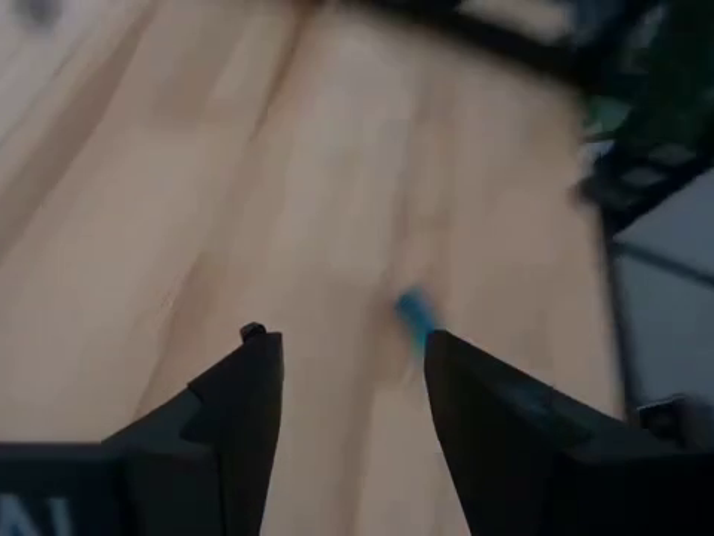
Q1. Determine whether the spot at 197,405 is located at a distance greater than 20 cm from the camera. Return JSON.
A1. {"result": false}

Q2. The spot at 164,67 is how far from the camera? I need it in cm. Return JSON.
A2. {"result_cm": 41.9}

Q3. Distance from the spot at 127,82 to the spot at 203,420? I need it in cm. Return JSON.
A3. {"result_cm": 41.6}

Q4. what is distance of the spot at 194,404 to the camera
I need it in cm. Return JSON.
A4. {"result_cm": 6.7}

Q5. Camera distance of the spot at 127,82? I need it in cm. Return JSON.
A5. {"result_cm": 39.5}

Q6. Find the depth of the spot at 198,247. I need it in cm. Return JSON.
A6. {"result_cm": 33.5}

Q7. the spot at 36,116 vs the spot at 203,420, which is further away
Return JSON.
A7. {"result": "spot at 36,116"}

